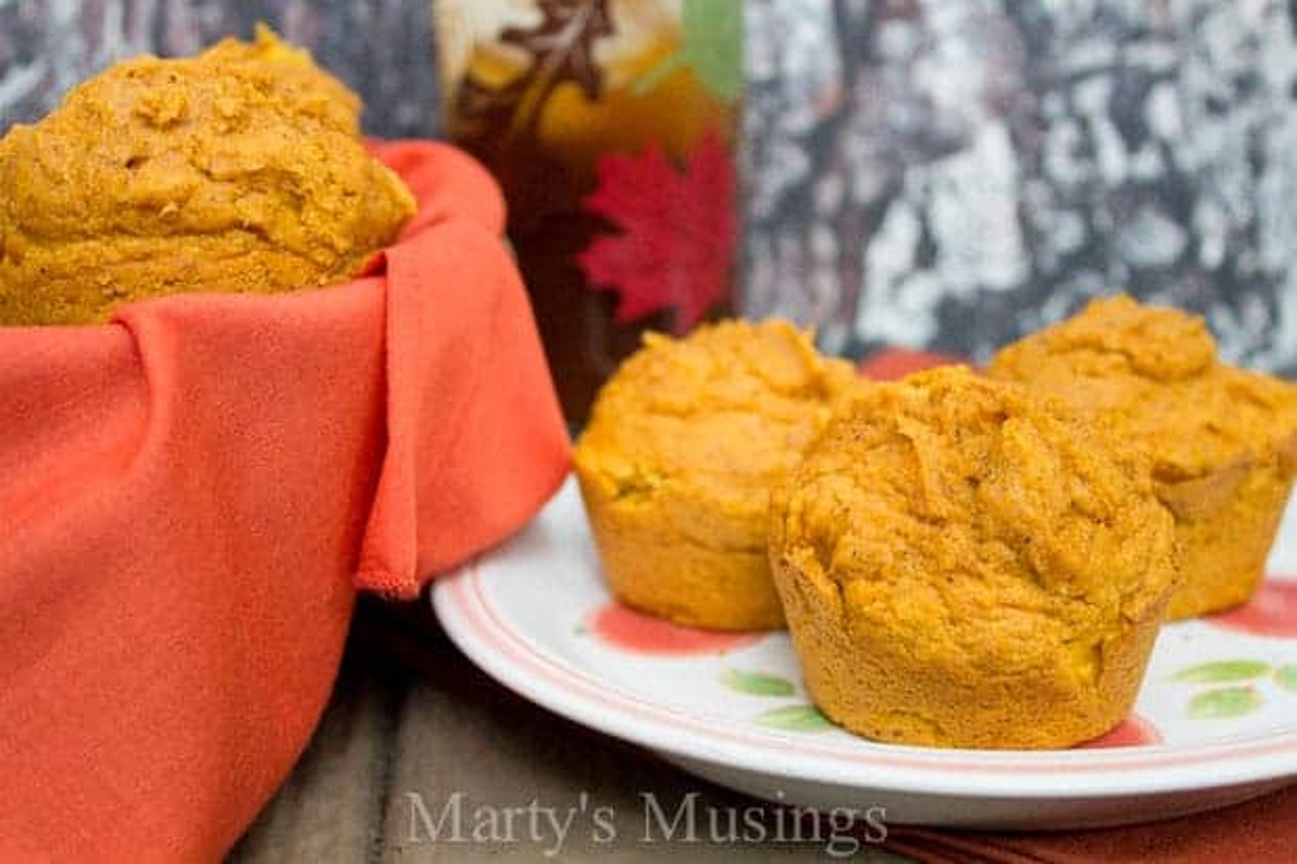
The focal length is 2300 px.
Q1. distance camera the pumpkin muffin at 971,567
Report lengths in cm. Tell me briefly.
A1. It's 39.3 centimeters away.

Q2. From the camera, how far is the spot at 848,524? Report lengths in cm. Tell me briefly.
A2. Estimated at 40.3 centimeters.

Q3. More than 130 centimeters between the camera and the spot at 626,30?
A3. Nope

